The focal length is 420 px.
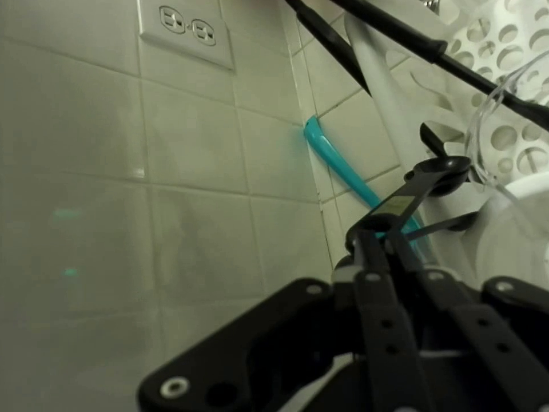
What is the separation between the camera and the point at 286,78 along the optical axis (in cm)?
56.7

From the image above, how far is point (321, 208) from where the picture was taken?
1.735ft

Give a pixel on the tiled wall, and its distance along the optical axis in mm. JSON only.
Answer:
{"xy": [197, 240], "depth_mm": 402}

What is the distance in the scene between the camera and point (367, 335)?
0.092 meters

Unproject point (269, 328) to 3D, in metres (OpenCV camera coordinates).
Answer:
(-0.001, 0.030, 0.102)

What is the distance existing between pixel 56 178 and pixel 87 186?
22mm

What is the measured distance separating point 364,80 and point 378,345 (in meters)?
0.308

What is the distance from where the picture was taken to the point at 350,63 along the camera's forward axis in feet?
1.192

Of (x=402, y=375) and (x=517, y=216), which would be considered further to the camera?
(x=517, y=216)

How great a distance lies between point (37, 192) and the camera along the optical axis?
1.077 feet

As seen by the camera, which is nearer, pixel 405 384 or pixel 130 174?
pixel 405 384

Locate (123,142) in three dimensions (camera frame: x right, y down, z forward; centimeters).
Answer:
(-13.3, -5.6, 38.5)

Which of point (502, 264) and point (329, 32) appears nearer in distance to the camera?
point (502, 264)

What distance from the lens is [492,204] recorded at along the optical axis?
26.6 centimetres

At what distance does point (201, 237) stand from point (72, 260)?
113mm

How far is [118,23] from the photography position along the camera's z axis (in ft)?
1.384

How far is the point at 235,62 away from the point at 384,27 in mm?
226

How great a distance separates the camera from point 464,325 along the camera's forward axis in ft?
0.307

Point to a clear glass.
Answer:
[475,138]

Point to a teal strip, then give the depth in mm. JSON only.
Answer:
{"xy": [341, 162], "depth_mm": 491}
